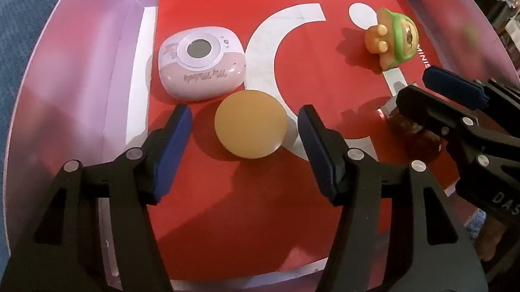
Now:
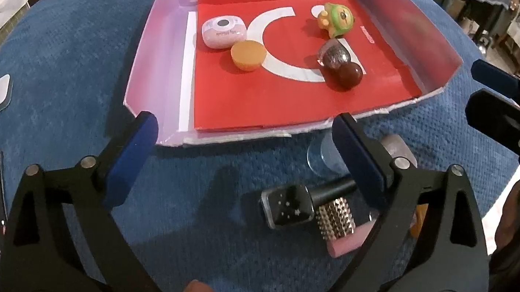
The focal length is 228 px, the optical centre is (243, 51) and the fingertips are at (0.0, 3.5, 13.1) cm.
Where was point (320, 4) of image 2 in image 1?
[362, 2]
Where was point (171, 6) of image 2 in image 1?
out of view
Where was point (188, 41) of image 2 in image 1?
[139, 70]
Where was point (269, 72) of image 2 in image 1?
[289, 155]
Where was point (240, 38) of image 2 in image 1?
[234, 82]
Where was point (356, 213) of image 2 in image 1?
out of view
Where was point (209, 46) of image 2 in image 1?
[173, 95]
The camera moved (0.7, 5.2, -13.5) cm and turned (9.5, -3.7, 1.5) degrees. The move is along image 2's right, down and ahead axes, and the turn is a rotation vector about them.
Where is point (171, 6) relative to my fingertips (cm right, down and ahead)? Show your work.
In image 1: out of view, so can't triangulate
Depth ≈ 29.8 cm
Right of the camera ≈ -9.8 cm
Down from the camera ≈ -6.2 cm
Offset = (right, down, depth) − fingertips = (-9.8, -6.2, 29.8) − (0.0, 3.5, 13.1) = (-9.8, -9.7, 16.7) cm
Between the fingers? no
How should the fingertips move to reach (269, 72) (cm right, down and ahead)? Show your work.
In image 1: (289, 155)
Lens distortion: large, but it has little effect on this depth
Corrected for the turn = (289, 155) rotated by (-9.5, 3.7, -1.5) degrees = (314, 206)
Parallax in y = 206 − 72 = 134 px
Pixels from centre = 206 − 51 = 155 px
Depth = (focal length × move down − pixels from centre × move ahead) / parallax = (228 × 5.2 − 155 × (-13.5)) / 134 = (1185.6 − (-2092.5)) / 134 = 3278.1 / 134 = 24.5 cm
Right of the camera = (x − centre x) × depth / focal length = (269 − 243) × 24.5 / 228 = 2.8 cm
Down from the camera = (y − centre y) × depth / focal length = (72 − 51) × 24.5 / 228 = 2.3 cm
Offset = (right, down, depth) − fingertips = (2.8, 2.3, 24.5) − (0.0, 3.5, 13.1) = (2.8, -1.2, 11.4) cm
Between the fingers? no
